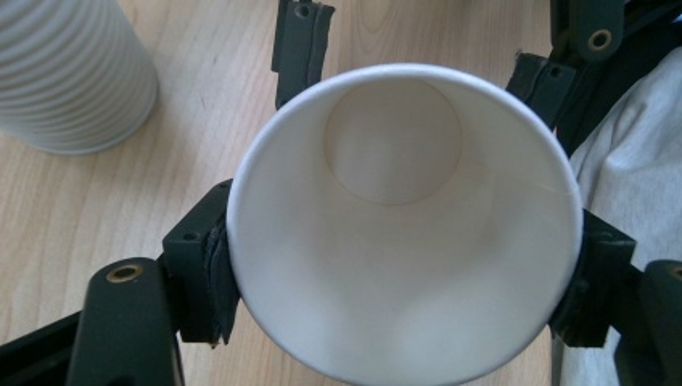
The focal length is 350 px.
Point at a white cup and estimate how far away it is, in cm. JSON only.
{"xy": [430, 282], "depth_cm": 9.7}
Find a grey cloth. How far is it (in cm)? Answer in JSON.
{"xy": [626, 163], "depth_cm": 19.7}
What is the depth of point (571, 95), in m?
0.085
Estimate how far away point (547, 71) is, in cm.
8.0
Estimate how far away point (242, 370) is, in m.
0.155
